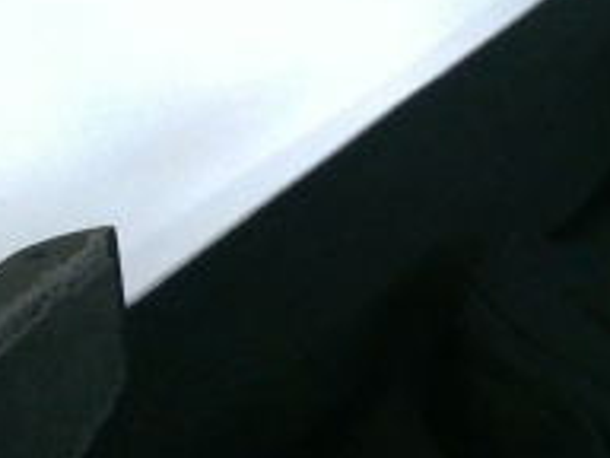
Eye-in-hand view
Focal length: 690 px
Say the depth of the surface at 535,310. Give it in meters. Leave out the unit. 0.193
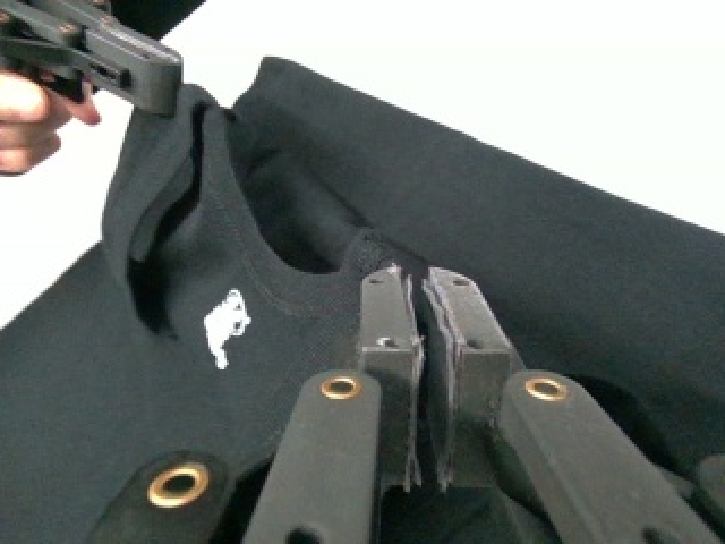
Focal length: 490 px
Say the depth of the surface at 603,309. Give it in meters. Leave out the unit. 0.167
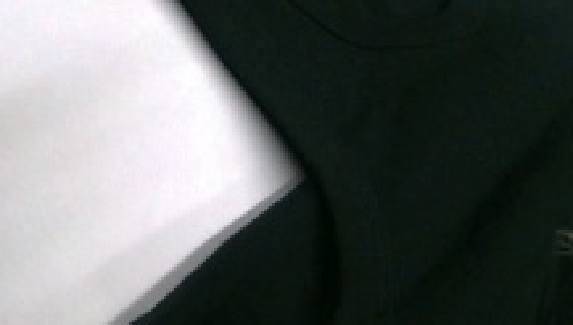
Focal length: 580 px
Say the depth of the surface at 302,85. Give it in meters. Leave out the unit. 0.211
